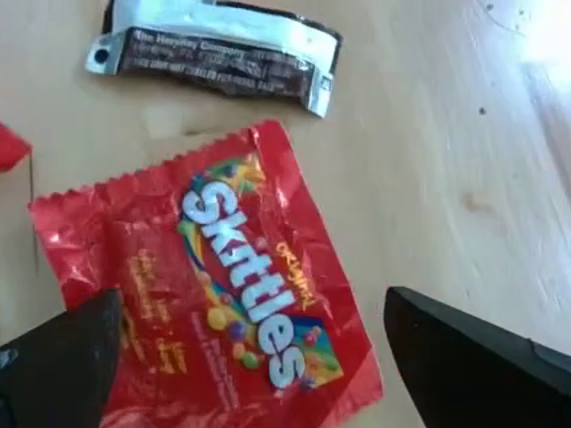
Input: Scanning upward from the bottom edge of the image, which of the red pack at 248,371 or the packet at 243,48 do you hit last?
Output: the packet
Input: Which has less clearance from the photo's top edge, the red pack or the packet at 243,48?
Output: the packet
